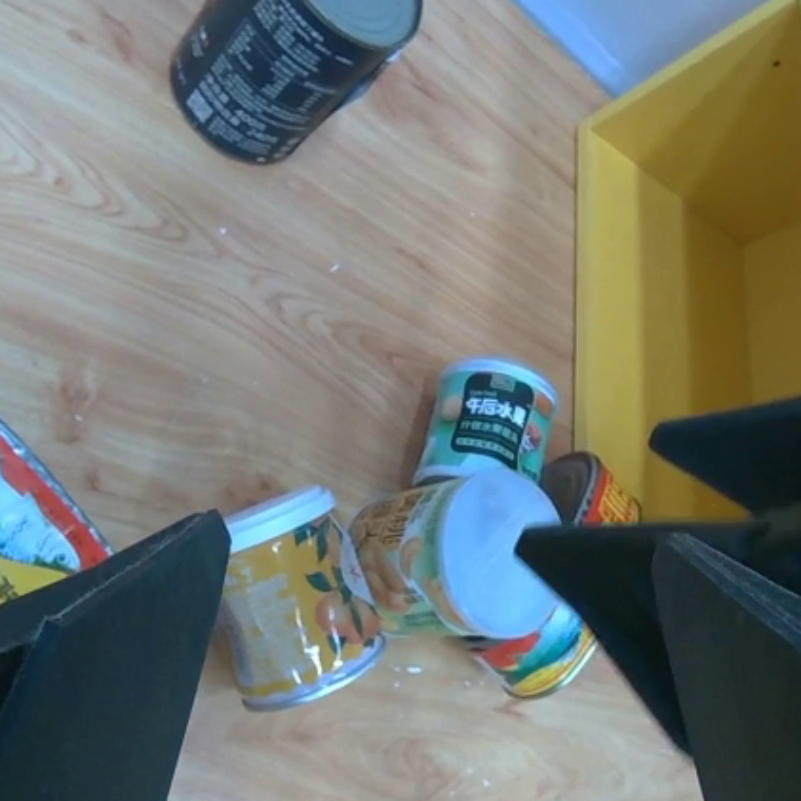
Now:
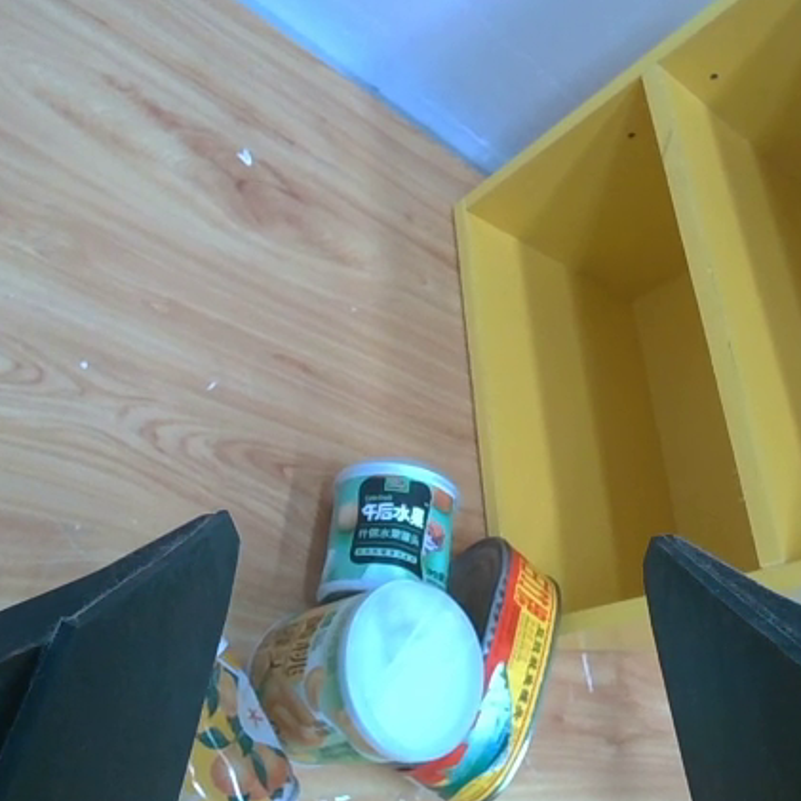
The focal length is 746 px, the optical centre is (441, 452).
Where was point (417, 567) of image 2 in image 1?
[513, 463]
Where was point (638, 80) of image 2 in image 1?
[795, 3]
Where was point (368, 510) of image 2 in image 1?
[472, 404]
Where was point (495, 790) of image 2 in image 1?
[558, 683]
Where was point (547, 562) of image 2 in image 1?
[629, 483]
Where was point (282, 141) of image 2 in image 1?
[421, 37]
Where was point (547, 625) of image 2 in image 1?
hidden
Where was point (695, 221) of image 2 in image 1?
out of view
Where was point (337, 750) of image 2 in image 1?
[422, 619]
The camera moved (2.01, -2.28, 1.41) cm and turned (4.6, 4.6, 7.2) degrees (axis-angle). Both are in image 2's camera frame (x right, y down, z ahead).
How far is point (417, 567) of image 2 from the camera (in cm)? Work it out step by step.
Match in image 1: (513, 463)
Lens distortion: small
Without the rotation = (513, 463) rotated by (-4.6, -4.6, -7.2) degrees = (458, 517)
Shift in y = 517 - 567 = -50 px
Pixels from centre = 517 - 452 = 65 px
Depth = (focal length × move down - pixels from centre × move ahead) / shift = (746 × (-2.28) - 65 × 1.41) / (-50) = (-1700.88 - 91.65) / (-50) = -1792.53 / (-50) = 35.9 cm
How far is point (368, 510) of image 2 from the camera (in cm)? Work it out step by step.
Match in image 1: (472, 404)
Lens distortion: small
Without the rotation = (472, 404) rotated by (-4.6, -4.6, -7.2) degrees = (410, 464)
Shift in y = 464 - 510 = -46 px
Pixels from centre = 464 - 452 = 12 px
Depth = (focal length × move down - pixels from centre × move ahead) / shift = (746 × (-2.28) - 12 × 1.41) / (-46) = (-1700.88 - 16.92) / (-46) = -1717.8 / (-46) = 37.3 cm
